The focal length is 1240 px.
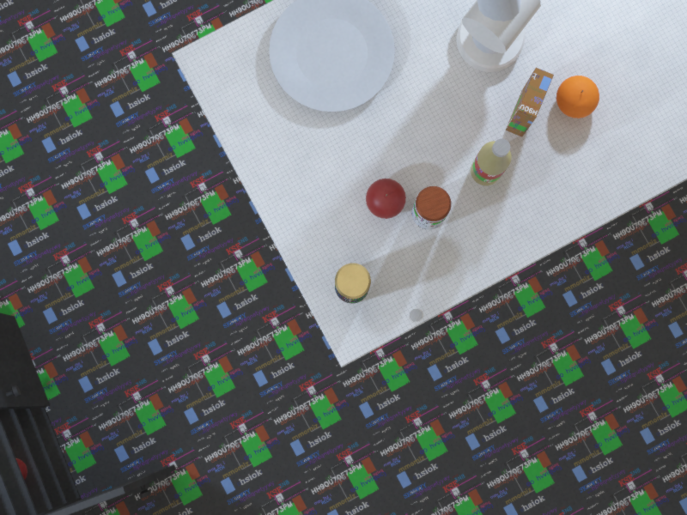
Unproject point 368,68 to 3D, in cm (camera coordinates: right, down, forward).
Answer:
(4.9, -37.0, 242.9)

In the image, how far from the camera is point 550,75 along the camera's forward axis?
226.1 centimetres

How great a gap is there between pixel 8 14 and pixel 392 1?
1.319m

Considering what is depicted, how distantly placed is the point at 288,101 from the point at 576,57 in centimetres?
57.1

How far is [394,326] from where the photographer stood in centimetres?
238.1

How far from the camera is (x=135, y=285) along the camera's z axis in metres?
3.234

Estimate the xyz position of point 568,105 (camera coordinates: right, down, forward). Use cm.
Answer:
(42.7, -29.0, 236.7)

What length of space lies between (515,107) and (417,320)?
1.476 feet

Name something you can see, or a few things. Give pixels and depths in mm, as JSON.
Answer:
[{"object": "box", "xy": [529, 102], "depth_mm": 2255}, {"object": "can", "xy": [352, 282], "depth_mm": 2267}]

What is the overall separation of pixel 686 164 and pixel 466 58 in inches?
18.68

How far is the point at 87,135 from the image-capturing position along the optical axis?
10.751 feet

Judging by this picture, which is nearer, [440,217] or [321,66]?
[440,217]

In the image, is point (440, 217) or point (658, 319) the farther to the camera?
point (658, 319)

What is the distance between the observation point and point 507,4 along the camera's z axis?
2170 mm

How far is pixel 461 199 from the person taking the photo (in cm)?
240.9

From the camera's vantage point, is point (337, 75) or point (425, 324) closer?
point (337, 75)

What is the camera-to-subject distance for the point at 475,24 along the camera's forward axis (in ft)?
7.359

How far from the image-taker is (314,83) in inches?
95.60
